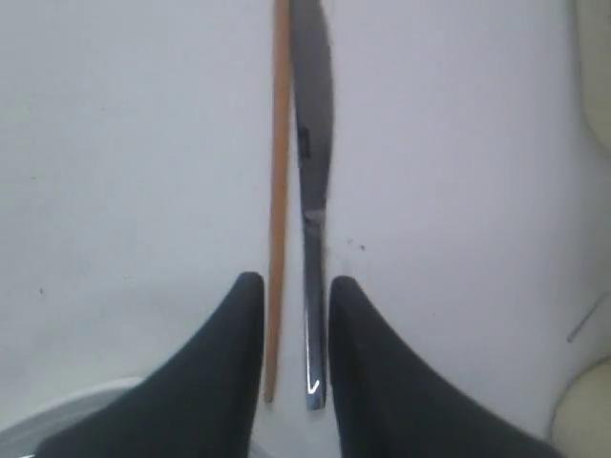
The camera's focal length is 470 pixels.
The knife at x=310, y=124 — depth? Write numbers in words.
Answer:
two hundred nine millimetres
The chopstick at x=281, y=143 — depth? Write numbers in words.
Answer:
two hundred seven millimetres
The point at x=195, y=46 — depth? Write numbers in words.
Answer:
one hundred ninety-three millimetres
The point at x=570, y=114 — depth? Write numbers in words.
Answer:
two hundred thirty-three millimetres
